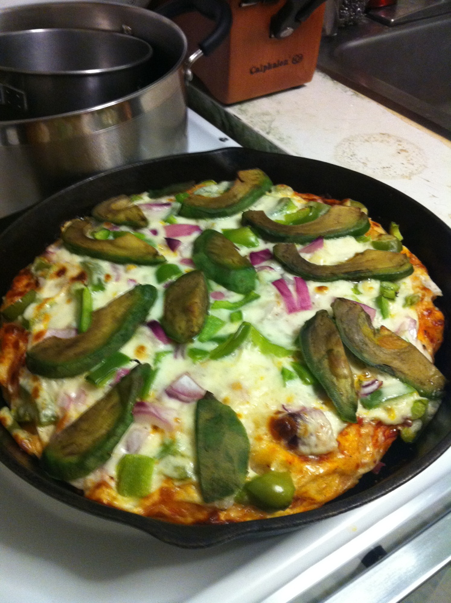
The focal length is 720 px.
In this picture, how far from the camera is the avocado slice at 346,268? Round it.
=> Roughly 19 inches
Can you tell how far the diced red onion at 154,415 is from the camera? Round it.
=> Roughly 16 inches
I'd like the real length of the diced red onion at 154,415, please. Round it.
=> Roughly 1 inch
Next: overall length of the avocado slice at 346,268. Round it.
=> Roughly 4 inches
